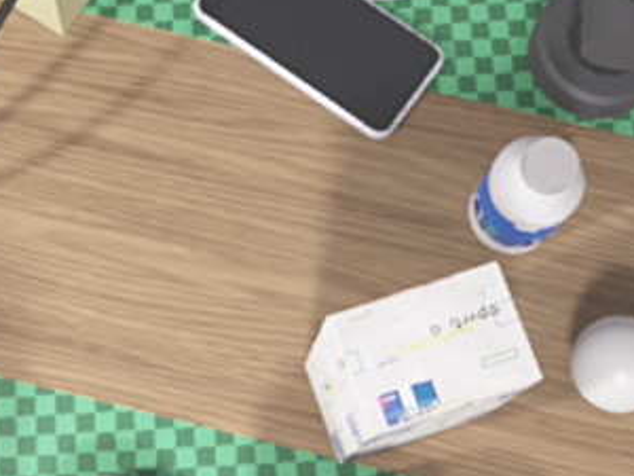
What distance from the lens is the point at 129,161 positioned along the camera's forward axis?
0.927 m

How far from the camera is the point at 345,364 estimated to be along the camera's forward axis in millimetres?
745

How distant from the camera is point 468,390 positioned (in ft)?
2.449

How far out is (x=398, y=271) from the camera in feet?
3.031

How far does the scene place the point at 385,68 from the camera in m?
0.947
